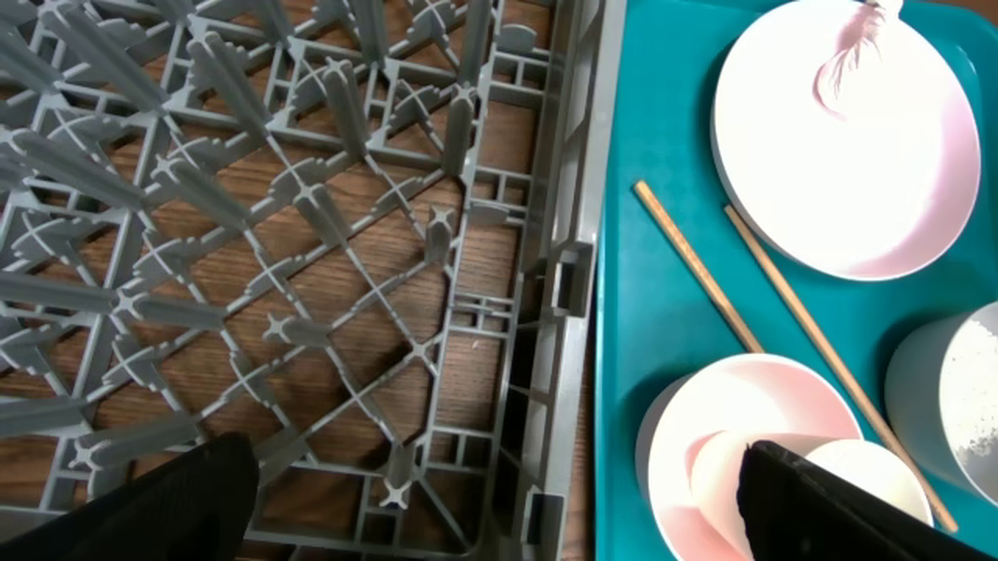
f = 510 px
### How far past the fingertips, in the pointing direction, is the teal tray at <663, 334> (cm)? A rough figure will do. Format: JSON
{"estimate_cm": 19}

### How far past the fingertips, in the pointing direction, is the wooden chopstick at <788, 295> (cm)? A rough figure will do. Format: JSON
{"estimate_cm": 21}

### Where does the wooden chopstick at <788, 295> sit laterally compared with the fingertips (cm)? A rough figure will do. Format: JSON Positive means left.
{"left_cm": -18}

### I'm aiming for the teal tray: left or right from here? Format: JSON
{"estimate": "right"}

